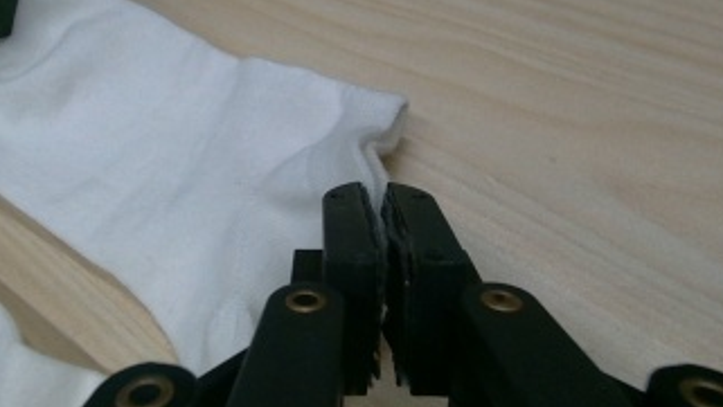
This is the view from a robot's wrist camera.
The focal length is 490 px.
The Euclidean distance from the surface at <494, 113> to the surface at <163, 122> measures 11 cm.
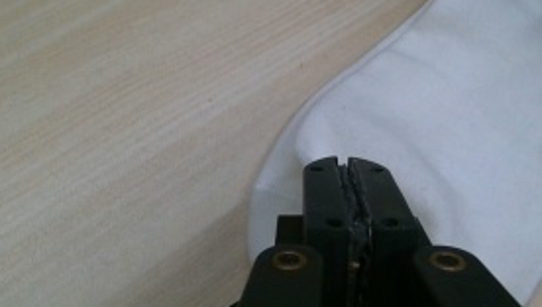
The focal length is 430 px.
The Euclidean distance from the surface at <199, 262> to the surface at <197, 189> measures 2 cm.
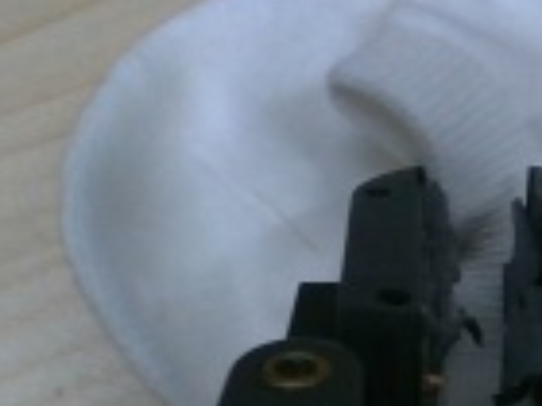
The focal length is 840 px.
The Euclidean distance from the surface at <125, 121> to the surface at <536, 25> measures 6 cm.
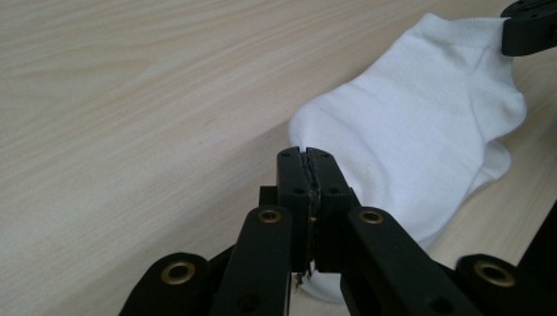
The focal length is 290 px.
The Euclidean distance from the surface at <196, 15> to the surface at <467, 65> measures 19 cm.
